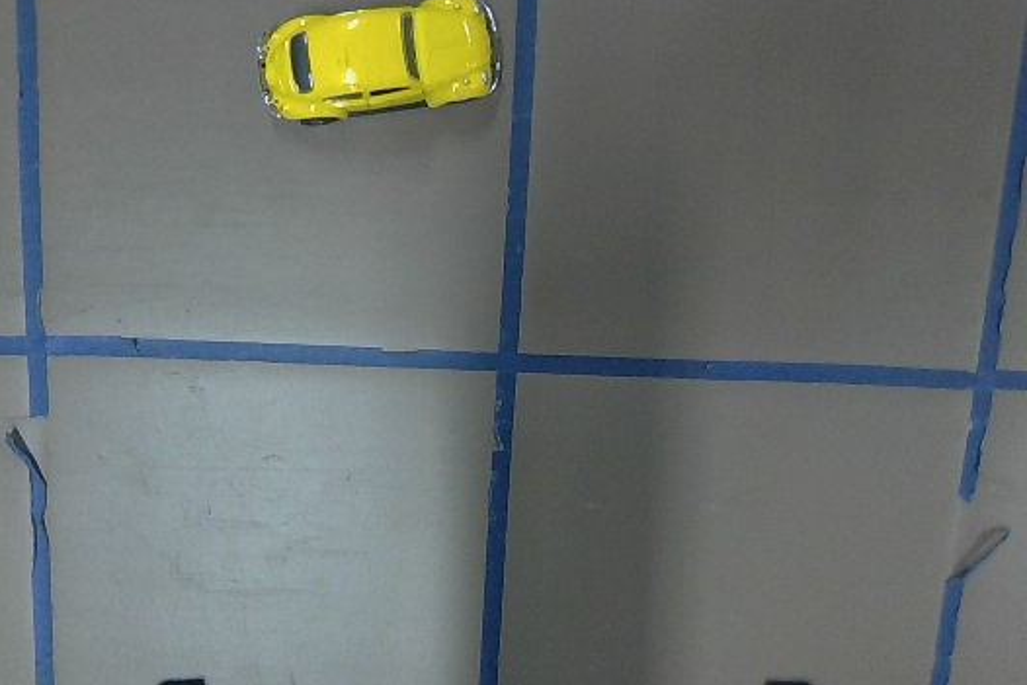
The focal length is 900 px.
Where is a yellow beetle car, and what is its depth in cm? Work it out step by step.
Location: (330, 67)
Endpoints: (259, 78), (496, 41)
Span in pixels = sqrt((496 - 259)^2 + (78 - 41)^2) = 240 px
Actual span: about 11.2 cm
Distance from the camera = focal length * actual span / span in pixels = 900 * 11.2 / 240 = 42.0 cm
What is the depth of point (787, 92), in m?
0.434
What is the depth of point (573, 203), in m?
0.445
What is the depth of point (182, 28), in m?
0.434
